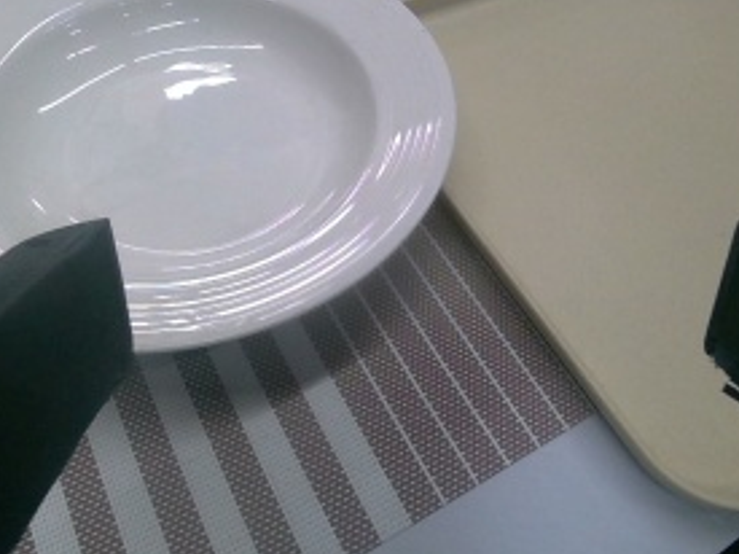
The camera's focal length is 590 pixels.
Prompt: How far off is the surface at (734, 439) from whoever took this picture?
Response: 7.7 in.

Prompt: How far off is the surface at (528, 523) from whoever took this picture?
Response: 7.1 in.

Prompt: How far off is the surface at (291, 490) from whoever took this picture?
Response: 7.2 in.

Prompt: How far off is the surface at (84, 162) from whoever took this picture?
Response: 9.4 in.

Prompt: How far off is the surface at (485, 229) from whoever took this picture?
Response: 9.2 in.

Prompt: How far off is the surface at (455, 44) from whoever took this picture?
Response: 11.4 in.

